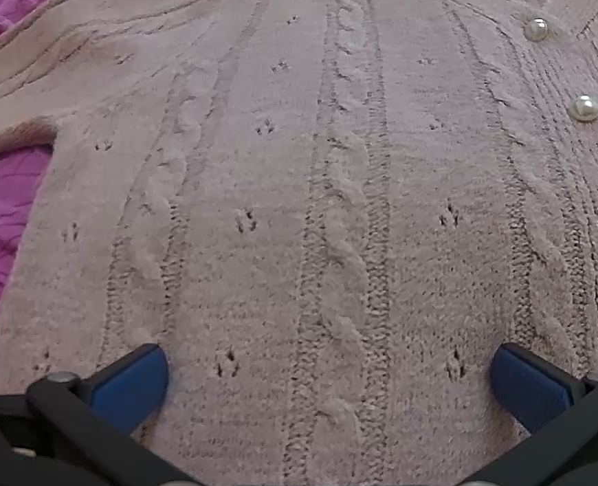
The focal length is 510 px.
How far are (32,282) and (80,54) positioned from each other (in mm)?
165

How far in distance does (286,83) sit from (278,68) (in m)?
0.014

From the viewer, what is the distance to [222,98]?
0.225 meters

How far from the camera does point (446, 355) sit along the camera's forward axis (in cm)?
14.5

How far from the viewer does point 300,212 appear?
17.7 centimetres

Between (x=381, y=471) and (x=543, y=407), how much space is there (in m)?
0.050

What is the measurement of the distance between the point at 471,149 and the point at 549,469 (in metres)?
0.142

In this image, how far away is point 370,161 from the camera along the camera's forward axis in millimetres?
185

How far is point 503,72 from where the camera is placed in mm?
208

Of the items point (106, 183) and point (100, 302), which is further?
point (106, 183)

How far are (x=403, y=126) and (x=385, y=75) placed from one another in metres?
0.037

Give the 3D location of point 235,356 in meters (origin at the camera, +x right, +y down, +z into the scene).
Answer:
(-0.020, 0.035, 0.153)

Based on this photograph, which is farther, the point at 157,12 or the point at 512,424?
the point at 157,12

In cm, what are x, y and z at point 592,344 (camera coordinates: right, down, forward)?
(9.0, 3.2, 13.8)

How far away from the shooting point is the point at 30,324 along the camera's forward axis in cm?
16.2

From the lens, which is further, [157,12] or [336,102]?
[157,12]

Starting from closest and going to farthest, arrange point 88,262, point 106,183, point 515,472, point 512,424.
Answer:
1. point 515,472
2. point 512,424
3. point 88,262
4. point 106,183

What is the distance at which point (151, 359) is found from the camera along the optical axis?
0.132 m

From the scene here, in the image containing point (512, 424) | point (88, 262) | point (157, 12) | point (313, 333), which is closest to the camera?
point (512, 424)

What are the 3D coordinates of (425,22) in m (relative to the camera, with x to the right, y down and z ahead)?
(0.065, -0.114, 0.242)

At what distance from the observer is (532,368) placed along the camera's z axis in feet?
0.363

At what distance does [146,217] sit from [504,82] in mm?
160

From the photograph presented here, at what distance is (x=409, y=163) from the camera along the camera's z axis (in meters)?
0.183
